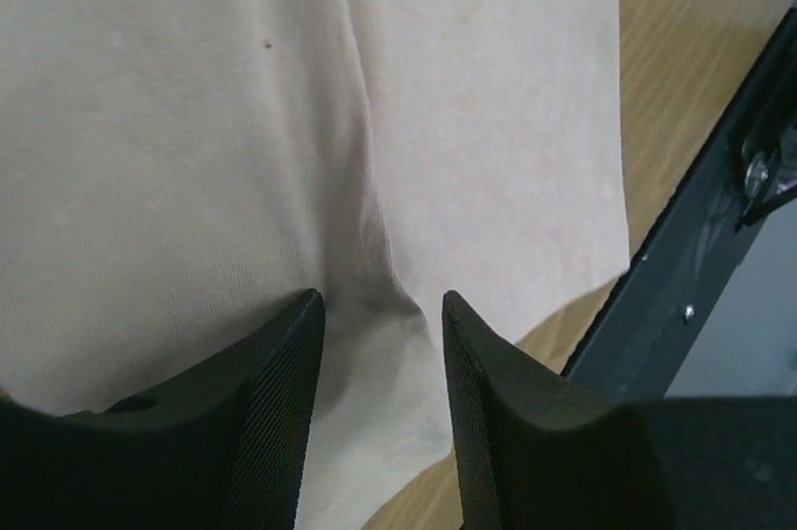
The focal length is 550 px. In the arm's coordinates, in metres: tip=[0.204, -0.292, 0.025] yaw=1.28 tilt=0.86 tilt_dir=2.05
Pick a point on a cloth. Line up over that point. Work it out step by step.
Cloth: at (235, 101)
Going straight down, the gripper lands at: (345, 283)
Error right in the picture ≈ -0.028 m
Error up in the picture ≈ 0.054 m
Picture right, in the arm's axes = (cos(yaw), sin(yaw)) = (cos(1.28), sin(1.28)) = (0.287, 0.958)
Picture up, in the arm's axes = (-sin(yaw), cos(yaw)) = (-0.958, 0.287)
Move = error right × picture right + error up × picture up = -0.028 × (0.287, 0.958) + 0.054 × (-0.958, 0.287) = (-0.060, -0.011) m
Goal = tip + move = (0.204, -0.292) + (-0.060, -0.011) = (0.144, -0.303) m
Distance to move = √((-0.060)² + (-0.011)²) = 0.061 m
Already lined up (within 0.02 m)? 0.061 ≥ 0.02, so no
